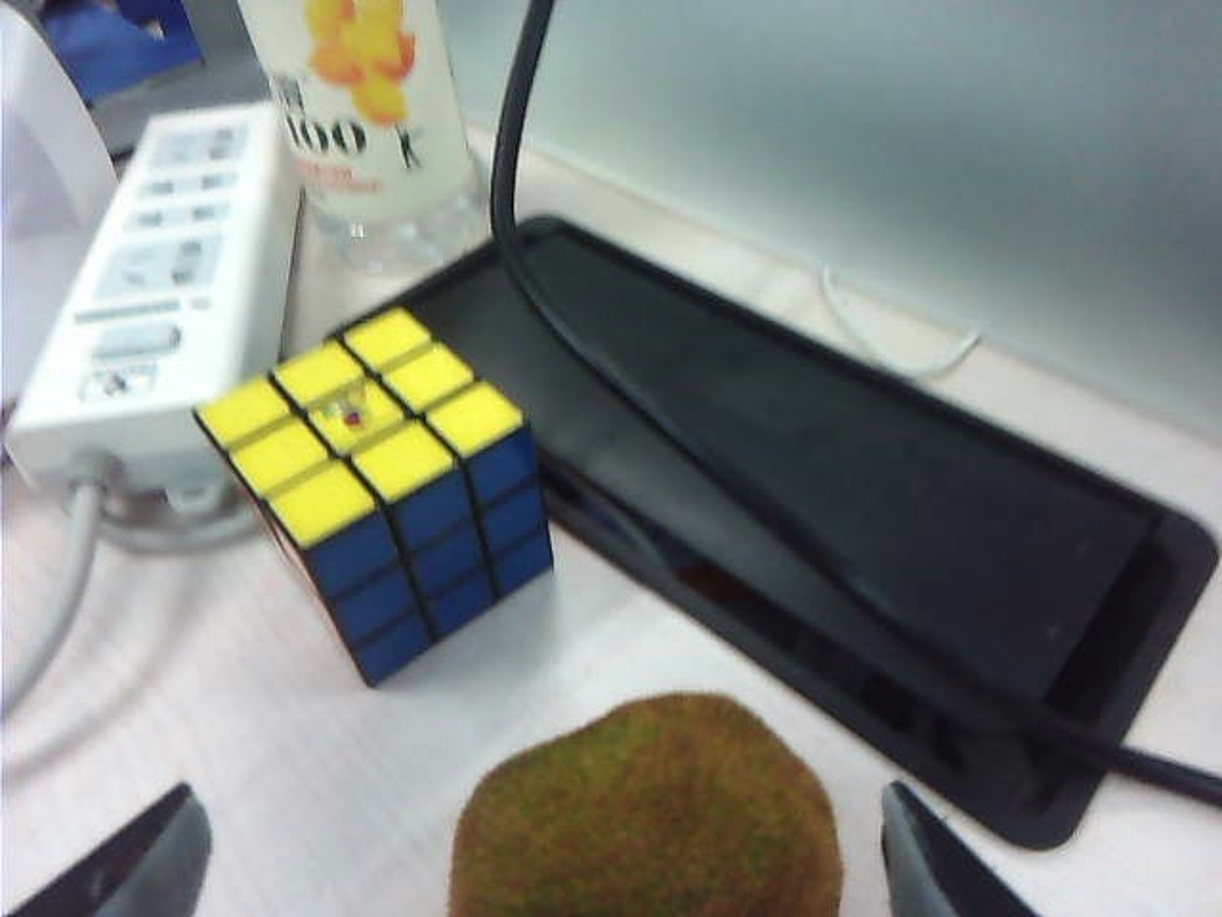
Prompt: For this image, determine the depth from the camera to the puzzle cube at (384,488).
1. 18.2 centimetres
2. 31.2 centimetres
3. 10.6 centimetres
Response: 1.

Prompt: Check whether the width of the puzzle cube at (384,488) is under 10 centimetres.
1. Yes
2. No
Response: 1.

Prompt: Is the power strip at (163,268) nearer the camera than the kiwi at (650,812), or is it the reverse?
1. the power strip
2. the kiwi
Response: 2.

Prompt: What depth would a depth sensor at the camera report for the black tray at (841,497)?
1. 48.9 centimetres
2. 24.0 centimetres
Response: 2.

